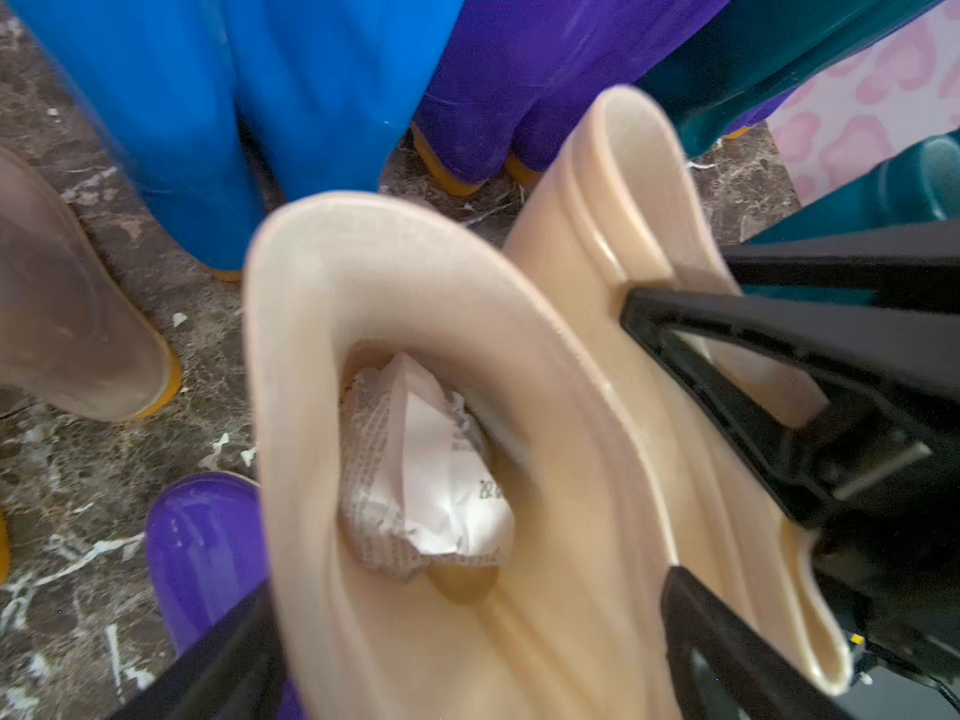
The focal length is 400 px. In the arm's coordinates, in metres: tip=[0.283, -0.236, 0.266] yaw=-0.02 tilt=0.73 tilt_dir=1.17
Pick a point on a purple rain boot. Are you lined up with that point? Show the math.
Purple rain boot: pixel (204, 526)
Going straight down, the gripper lands at: (379, 487)
Gap right in the image ≈ -0.112 m
Gap up in the image ≈ -0.016 m
Image right, in the arm's axes = (cos(yaw), sin(yaw)) = (cos(-0.02), sin(-0.02)) = (1.000, -0.020)
Image up, in the arm's axes = (-sin(yaw), cos(yaw)) = (0.020, 1.000)
Move = gap right × image right + gap up × image up = -0.112 × (1.000, -0.020) + (-0.016) × (0.020, 1.000) = (-0.112, -0.014) m
Goal = tip + move = (0.283, -0.236) + (-0.112, -0.014) = (0.171, -0.250) m
Length of the move = √((-0.112)² + (-0.014)²) = 0.113 m
Lined up (within 0.02 m)? 0.113 ≥ 0.02, so no
